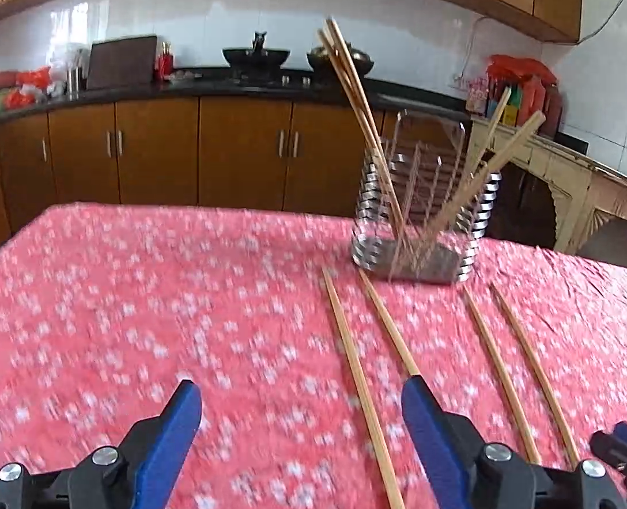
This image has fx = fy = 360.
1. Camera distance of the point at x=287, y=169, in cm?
Estimated at 146.6 centimeters.
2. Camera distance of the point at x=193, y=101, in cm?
Estimated at 128.5 centimeters.
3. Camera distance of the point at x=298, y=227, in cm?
Estimated at 45.1 centimeters.
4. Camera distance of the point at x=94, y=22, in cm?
Estimated at 145.6 centimeters.
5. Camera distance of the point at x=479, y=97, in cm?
Estimated at 176.5 centimeters.
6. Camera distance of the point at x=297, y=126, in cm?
Estimated at 138.0 centimeters.
